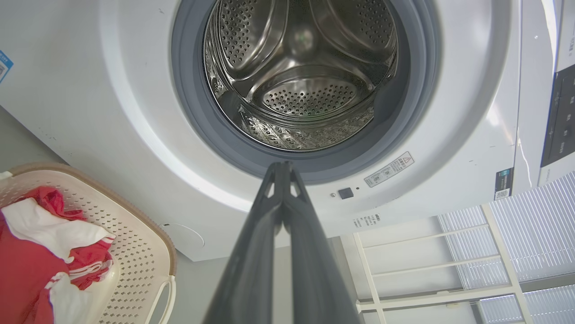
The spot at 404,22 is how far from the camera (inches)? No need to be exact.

roughly 9 inches

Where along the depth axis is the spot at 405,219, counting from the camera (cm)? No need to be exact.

roughly 40 centimeters

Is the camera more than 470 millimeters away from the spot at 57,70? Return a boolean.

false

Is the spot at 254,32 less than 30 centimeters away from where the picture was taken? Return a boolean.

false

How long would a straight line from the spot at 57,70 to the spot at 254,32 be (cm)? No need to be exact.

roughly 46 centimeters

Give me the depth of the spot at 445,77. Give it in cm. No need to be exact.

roughly 27 centimeters

